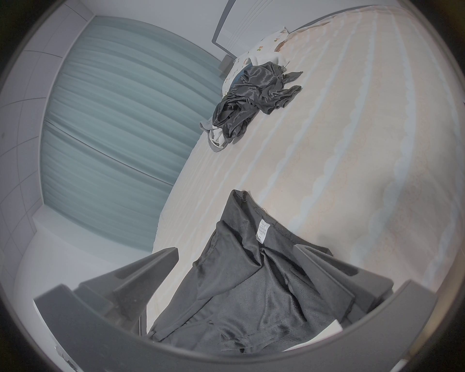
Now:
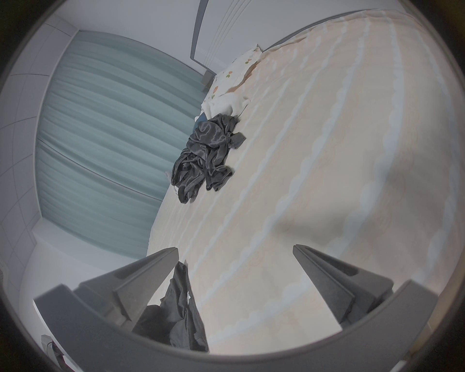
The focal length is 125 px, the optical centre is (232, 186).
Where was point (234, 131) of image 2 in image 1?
[284, 73]
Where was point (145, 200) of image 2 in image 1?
[154, 185]
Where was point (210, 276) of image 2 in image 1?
[312, 168]
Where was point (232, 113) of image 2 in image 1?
[278, 64]
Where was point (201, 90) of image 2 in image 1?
[218, 76]
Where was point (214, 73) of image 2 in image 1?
[235, 57]
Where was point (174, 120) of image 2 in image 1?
[190, 102]
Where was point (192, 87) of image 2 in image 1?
[209, 72]
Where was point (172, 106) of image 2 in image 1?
[189, 89]
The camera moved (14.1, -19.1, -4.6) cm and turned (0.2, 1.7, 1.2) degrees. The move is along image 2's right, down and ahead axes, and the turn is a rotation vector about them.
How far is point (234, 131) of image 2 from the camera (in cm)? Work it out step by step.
In image 1: (284, 73)
Lens distortion: too large to triangulate
Estimated depth ≈ 35.7 cm
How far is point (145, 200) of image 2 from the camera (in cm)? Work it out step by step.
In image 1: (154, 185)
Lens distortion: too large to triangulate
Estimated depth ≈ 157.9 cm
